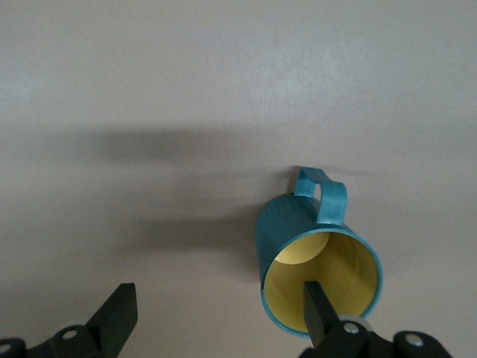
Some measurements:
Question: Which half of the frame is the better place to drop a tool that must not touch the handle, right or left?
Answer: left

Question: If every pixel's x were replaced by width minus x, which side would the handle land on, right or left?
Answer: left

